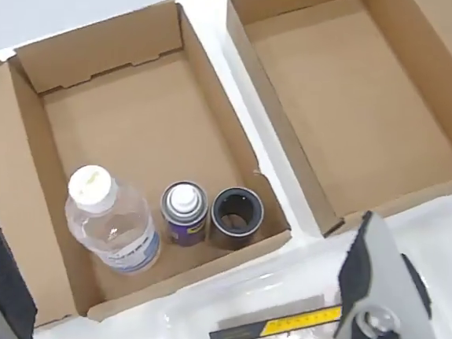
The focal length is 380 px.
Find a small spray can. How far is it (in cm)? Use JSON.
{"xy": [185, 201], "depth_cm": 32.6}
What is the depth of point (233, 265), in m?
0.367
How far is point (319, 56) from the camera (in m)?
0.501
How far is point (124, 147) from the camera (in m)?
0.466
